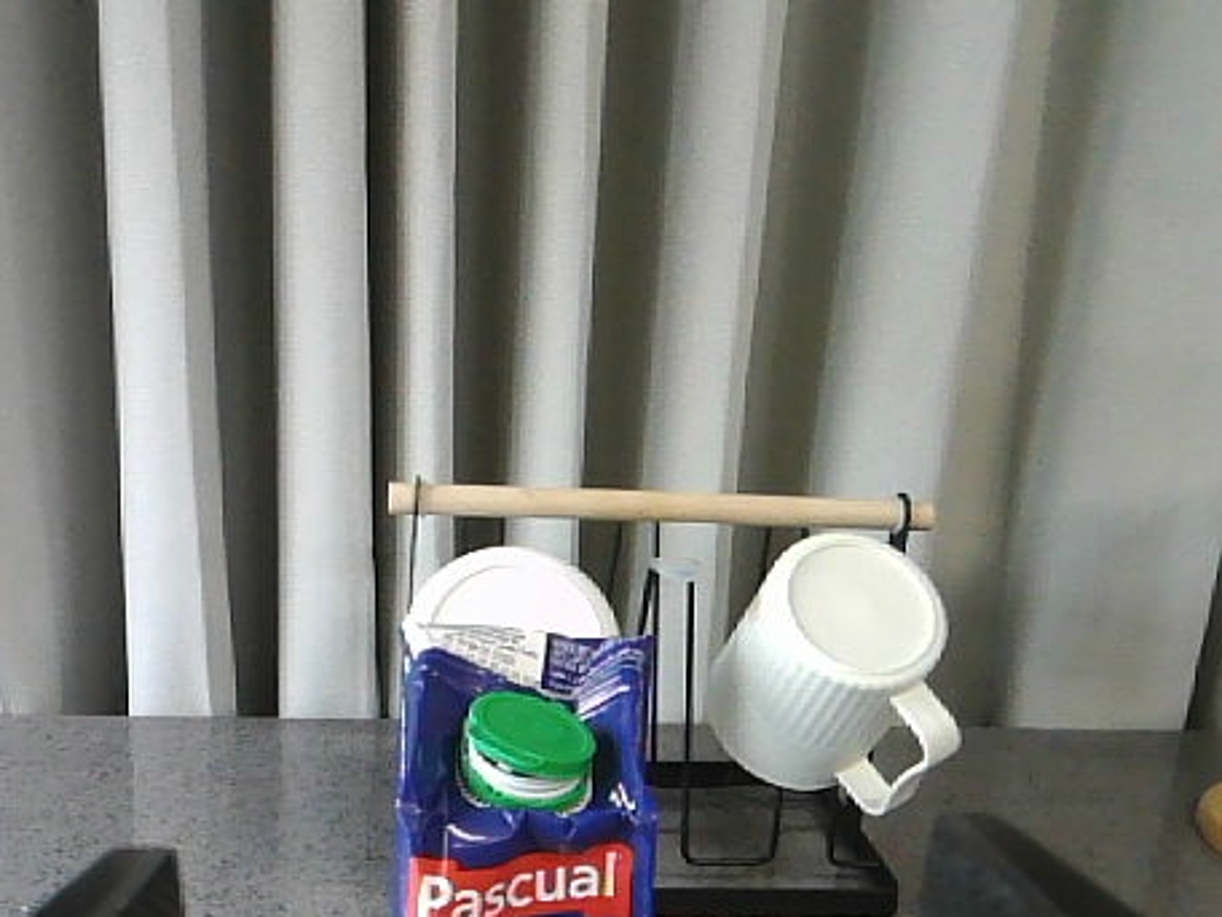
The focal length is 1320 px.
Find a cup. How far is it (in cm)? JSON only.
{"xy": [837, 642], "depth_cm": 53.1}
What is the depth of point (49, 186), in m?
0.685
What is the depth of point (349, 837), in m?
0.633
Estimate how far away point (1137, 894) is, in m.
0.633
